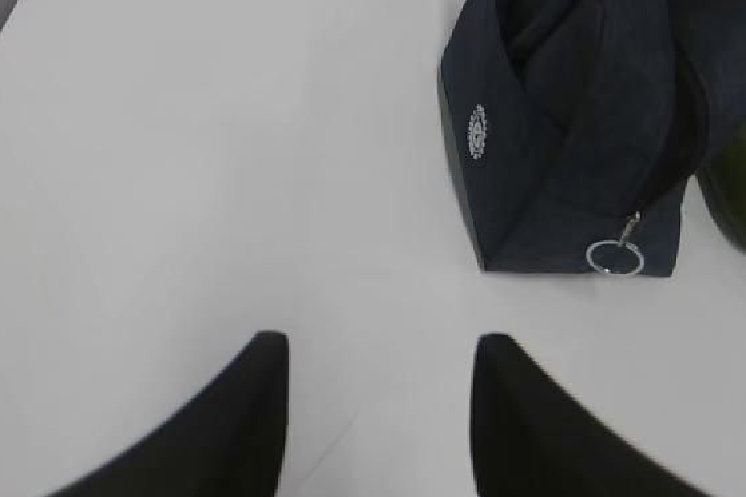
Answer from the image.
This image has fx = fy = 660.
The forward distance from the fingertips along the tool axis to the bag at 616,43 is 19.7 centimeters.
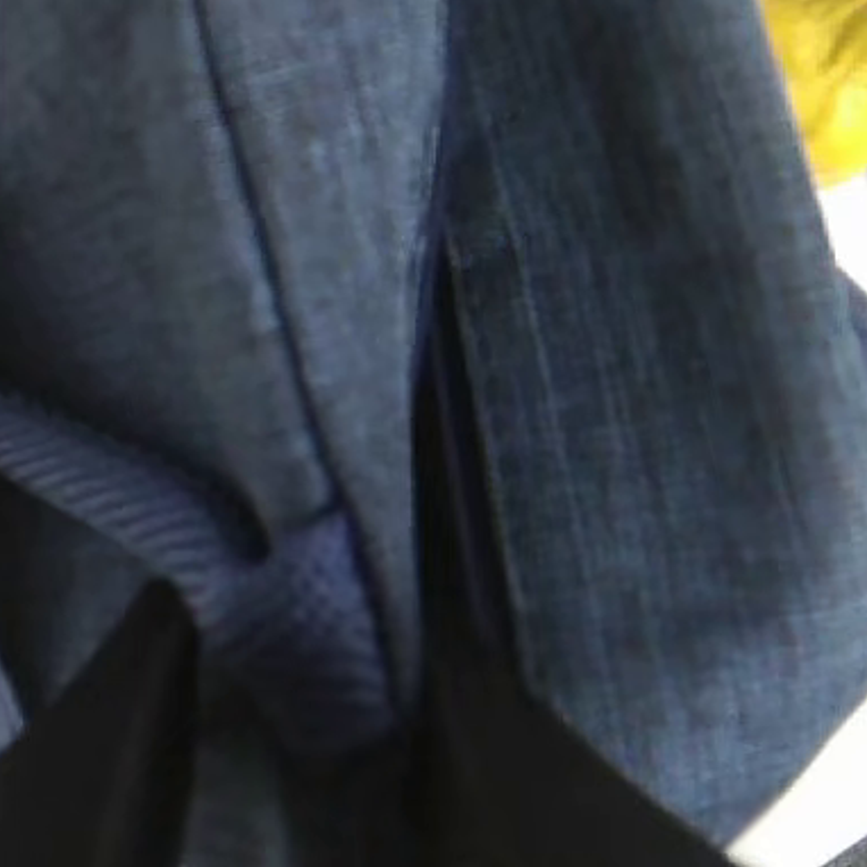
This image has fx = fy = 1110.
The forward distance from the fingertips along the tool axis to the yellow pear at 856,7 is 20.5 centimeters.
